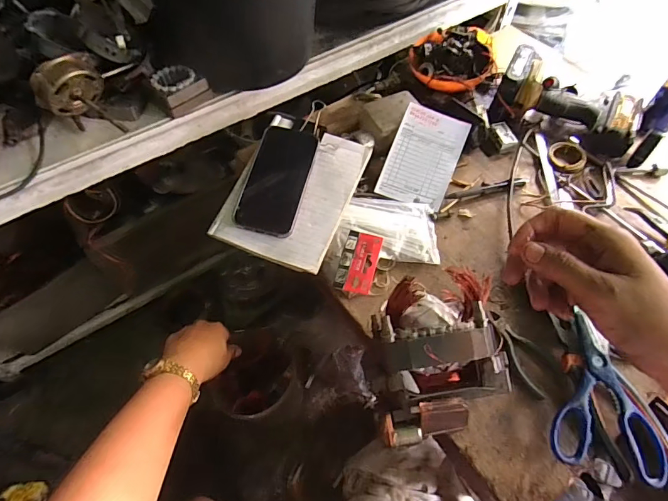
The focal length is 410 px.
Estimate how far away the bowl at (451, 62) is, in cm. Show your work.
Opposite edges: (408, 60), (495, 60)
Physical size across the view ~ 14.9 cm
Size in the image = 495 - 408 = 87 px
Distance = focal length * physical size / size in the image = 410 * 14.9 / 87 = 70.2 cm
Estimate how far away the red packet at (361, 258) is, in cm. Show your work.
Opposite edges: (365, 232), (350, 294)
Physical size across the view ~ 8.1 cm
Size in the image = sqrt((365 - 350)**2 + (294 - 232)**2) = 64 px
Distance = focal length * physical size / size in the image = 410 * 8.1 / 64 = 51.9 cm
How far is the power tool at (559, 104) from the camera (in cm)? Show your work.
Opposite edges: (501, 79), (636, 131)
Physical size across the view ~ 23.2 cm
Size in the image = sqrt((636 - 501)**2 + (131 - 79)**2) = 145 px
Distance = focal length * physical size / size in the image = 410 * 23.2 / 145 = 65.6 cm
